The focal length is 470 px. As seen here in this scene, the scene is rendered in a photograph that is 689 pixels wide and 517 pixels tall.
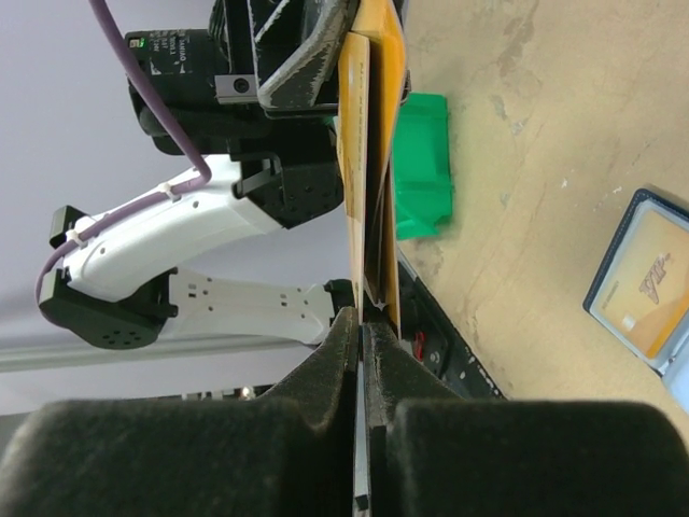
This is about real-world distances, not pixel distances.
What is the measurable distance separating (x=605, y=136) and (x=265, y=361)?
3.138 ft

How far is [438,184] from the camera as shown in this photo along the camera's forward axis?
1.810ft

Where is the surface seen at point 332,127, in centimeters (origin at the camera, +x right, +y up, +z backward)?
(-0.8, 8.8, -31.7)

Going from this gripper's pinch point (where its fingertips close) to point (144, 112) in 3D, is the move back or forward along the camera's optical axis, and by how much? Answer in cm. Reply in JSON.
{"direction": "forward", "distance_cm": 11.1}

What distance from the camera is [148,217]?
36.5 centimetres

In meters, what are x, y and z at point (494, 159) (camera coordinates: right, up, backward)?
(0.155, 0.101, -0.475)

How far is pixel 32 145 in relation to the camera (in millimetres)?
691

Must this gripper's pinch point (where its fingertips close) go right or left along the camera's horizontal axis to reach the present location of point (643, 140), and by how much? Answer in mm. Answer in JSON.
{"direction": "right", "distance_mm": 198}

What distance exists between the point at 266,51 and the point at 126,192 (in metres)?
0.66

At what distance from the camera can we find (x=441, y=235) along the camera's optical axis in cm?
59.4

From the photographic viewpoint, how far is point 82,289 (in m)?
0.39

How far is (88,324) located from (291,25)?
0.35m

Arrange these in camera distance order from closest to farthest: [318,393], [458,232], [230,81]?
1. [318,393]
2. [230,81]
3. [458,232]

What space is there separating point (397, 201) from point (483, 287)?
0.14m

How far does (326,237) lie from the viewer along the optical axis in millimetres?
901

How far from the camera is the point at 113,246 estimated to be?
37.2cm

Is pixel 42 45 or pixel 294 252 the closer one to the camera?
pixel 42 45

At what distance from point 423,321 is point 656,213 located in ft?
1.20

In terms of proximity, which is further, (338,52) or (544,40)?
(544,40)

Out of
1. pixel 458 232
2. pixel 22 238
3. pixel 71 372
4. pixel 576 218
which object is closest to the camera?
pixel 576 218

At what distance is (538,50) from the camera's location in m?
0.41

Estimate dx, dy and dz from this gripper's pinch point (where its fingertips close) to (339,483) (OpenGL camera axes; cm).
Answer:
(-0.6, -0.9, 9.4)

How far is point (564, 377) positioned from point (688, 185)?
18.5 centimetres

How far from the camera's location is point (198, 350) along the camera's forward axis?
0.94 m

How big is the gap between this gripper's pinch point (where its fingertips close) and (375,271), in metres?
0.03

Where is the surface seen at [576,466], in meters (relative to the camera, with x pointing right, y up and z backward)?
(0.016, -0.014, -0.030)

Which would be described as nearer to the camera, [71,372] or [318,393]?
[318,393]
